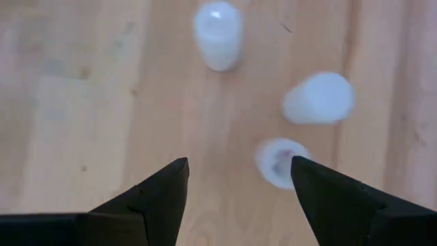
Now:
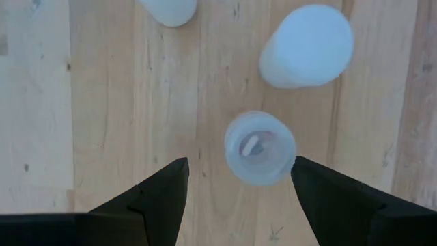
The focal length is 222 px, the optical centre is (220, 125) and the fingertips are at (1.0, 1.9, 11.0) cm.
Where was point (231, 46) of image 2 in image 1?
[261, 91]
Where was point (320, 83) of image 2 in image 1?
[328, 123]
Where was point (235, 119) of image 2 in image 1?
[260, 144]
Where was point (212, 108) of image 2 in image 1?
[242, 135]
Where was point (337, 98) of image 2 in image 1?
[338, 136]
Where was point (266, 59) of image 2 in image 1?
[289, 103]
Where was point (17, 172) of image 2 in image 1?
[76, 172]
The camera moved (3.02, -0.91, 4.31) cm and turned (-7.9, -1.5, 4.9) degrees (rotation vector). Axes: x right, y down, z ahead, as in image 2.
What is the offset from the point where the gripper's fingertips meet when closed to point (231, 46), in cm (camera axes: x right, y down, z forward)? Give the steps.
Same point in image 1: (261, 91)
Lens distortion: small
Corrected for the turn = (261, 91) rotated by (7.9, 1.5, -4.9) degrees = (264, 55)
Disparity in x = 264 - 231 = 33 px
Pixels from centre = 264 - 220 = 44 px
Depth = (focal length * move right - pixels from centre * move ahead) / disparity = (222 * 3.02 - 44 * 4.31) / 33 = (670.44 - 189.64) / 33 = 480.8 / 33 = 14.6 cm
Right of the camera = (x - centre x) * depth / focal length = (231 - 220) * 14.6 / 222 = 0.7 cm
Down from the camera = (y - centre y) * depth / focal length = (46 - 125) * 14.6 / 222 = -5.2 cm
From the fingertips = (right, down, depth) - fingertips = (0.7, -5.2, 14.6) - (1.0, 1.9, 11.0) = (-0.3, -7.1, 3.6) cm
Would the fingertips close on that exact spot? no
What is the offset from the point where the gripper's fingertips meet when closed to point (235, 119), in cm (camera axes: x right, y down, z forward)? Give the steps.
Same point in image 1: (260, 144)
Lens distortion: small
Corrected for the turn = (260, 144) rotated by (7.9, 1.5, -4.9) degrees = (266, 110)
Disparity in x = 266 - 235 = 31 px
Pixels from centre = 266 - 220 = 46 px
Depth = (focal length * move right - pixels from centre * move ahead) / disparity = (222 * 3.02 - 46 * 4.31) / 31 = (670.44 - 198.26) / 31 = 472.18 / 31 = 15.2 cm
Right of the camera = (x - centre x) * depth / focal length = (235 - 220) * 15.2 / 222 = 1.0 cm
Down from the camera = (y - centre y) * depth / focal length = (119 - 125) * 15.2 / 222 = -0.4 cm
From the fingertips = (right, down, depth) - fingertips = (1.0, -0.4, 15.2) - (1.0, 1.9, 11.0) = (0.0, -2.3, 4.2) cm
Would the fingertips close on that exact spot? no
